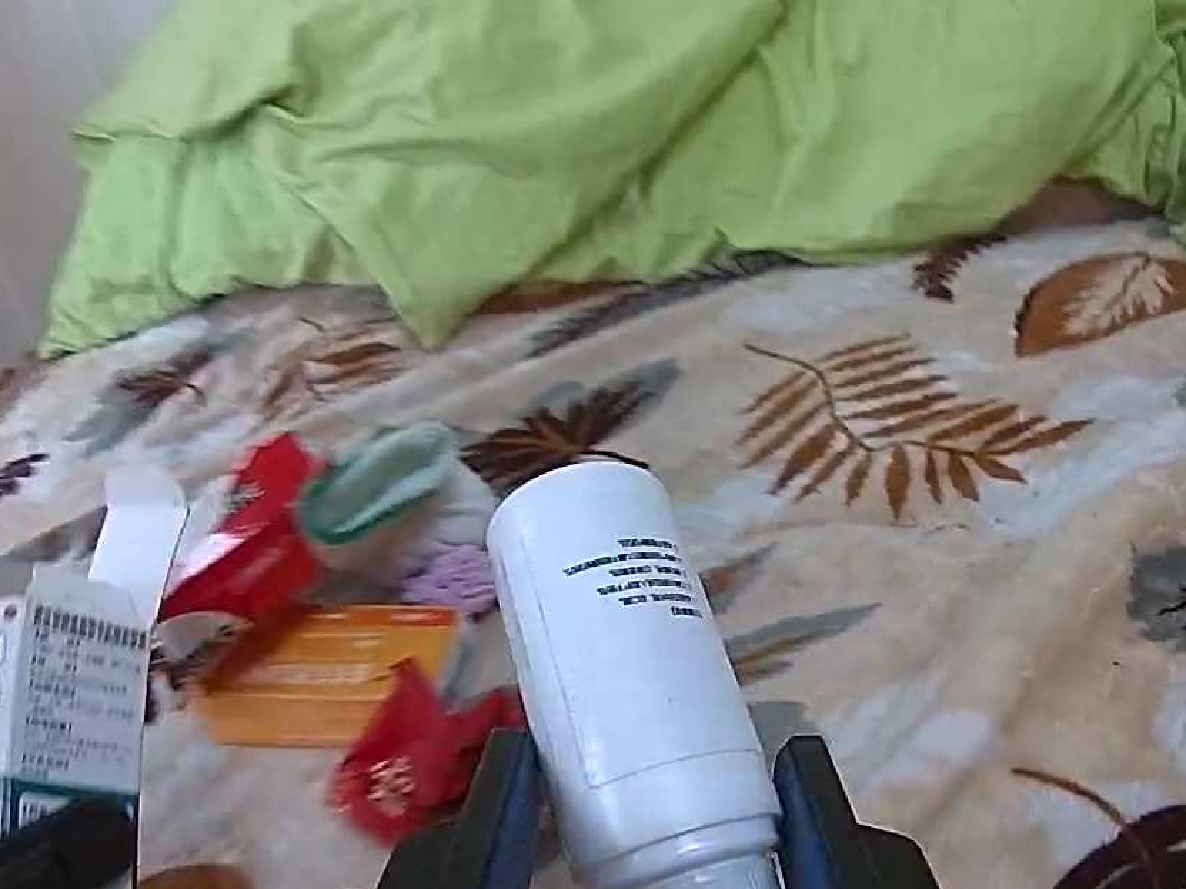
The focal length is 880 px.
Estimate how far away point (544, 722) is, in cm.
11.8
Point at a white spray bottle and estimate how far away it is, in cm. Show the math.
Pixel: (630, 665)
Edges: (561, 838), (772, 765)
Size in pixels = sqrt((772 - 561)**2 + (838 - 765)**2) = 223 px
Physical size ~ 3.0 cm
Distance from the camera = focal length * physical size / size in pixels = 880 * 3.0 / 223 = 11.8 cm
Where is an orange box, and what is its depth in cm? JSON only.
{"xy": [328, 661], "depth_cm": 28.9}
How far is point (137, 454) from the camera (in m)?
0.507
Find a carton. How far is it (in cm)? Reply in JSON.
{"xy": [46, 681], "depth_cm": 15.2}
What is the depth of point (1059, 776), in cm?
22.5
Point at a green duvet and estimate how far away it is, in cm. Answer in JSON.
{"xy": [665, 109], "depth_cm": 52.2}
